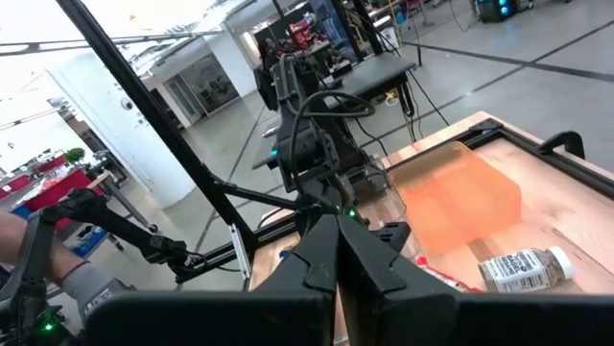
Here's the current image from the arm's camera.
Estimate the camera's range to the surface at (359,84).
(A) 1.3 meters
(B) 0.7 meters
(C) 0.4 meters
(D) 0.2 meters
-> (A) 1.3 meters
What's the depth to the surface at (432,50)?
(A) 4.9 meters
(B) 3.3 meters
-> (A) 4.9 meters
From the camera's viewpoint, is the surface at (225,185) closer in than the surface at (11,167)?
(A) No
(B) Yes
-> (B) Yes
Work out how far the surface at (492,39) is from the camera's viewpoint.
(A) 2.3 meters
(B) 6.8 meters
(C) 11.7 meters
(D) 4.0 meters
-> (D) 4.0 meters
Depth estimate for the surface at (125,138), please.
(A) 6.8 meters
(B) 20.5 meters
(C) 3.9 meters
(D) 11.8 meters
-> (C) 3.9 meters
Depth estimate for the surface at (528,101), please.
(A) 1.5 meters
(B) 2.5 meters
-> (B) 2.5 meters
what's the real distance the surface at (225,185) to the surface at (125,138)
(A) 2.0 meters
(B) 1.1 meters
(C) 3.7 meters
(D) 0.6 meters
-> (C) 3.7 meters
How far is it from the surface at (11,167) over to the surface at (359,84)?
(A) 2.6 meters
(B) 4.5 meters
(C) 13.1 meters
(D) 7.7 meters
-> (B) 4.5 meters
